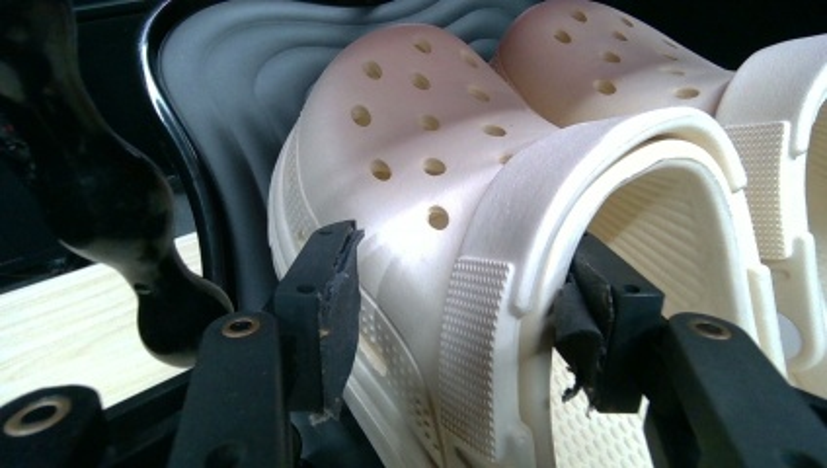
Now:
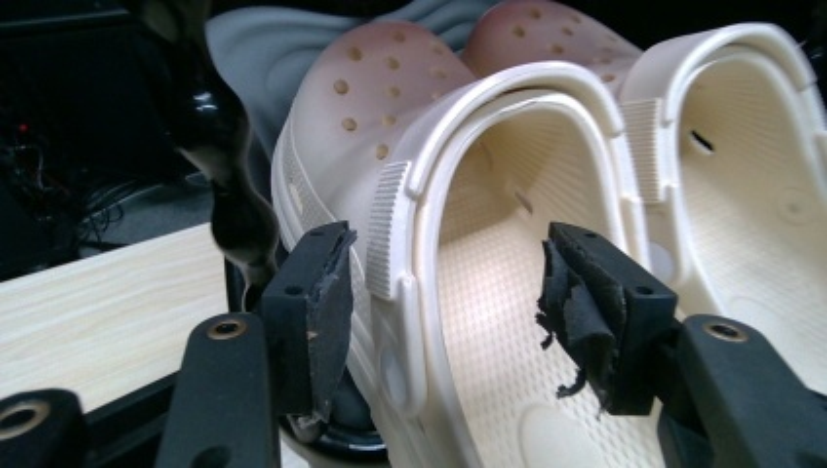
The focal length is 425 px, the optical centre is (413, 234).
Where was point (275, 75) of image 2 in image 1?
[265, 77]
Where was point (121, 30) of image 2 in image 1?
[124, 20]
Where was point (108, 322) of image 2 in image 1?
[105, 339]
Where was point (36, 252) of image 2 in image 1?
[54, 246]
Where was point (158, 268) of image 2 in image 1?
hidden
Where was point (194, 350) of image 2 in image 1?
on the gripper
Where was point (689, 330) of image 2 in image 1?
on the gripper
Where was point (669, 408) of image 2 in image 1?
on the gripper
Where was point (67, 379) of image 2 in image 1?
hidden
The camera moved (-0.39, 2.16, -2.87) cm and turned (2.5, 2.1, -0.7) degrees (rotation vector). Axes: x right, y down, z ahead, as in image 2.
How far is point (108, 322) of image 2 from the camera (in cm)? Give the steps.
Match in image 1: (105, 339)
Lens distortion: small
Without the rotation = (105, 339) rotated by (-2.5, -2.1, 0.7) degrees = (75, 358)
Parallax in y = 358 − 322 = 36 px
Pixels from centre = 358 − 234 = 124 px
Depth = (focal length × move down − pixels from centre × move ahead) ÷ parallax = (425 × 2.16 − 124 × (-2.87)) ÷ 36 = (918 − (-355.88)) ÷ 36 = 1273.88 ÷ 36 = 35.4 cm
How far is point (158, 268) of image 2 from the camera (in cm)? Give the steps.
Match in image 1: hidden, so can't triangulate
Depth by eye ≈ 40.8 cm
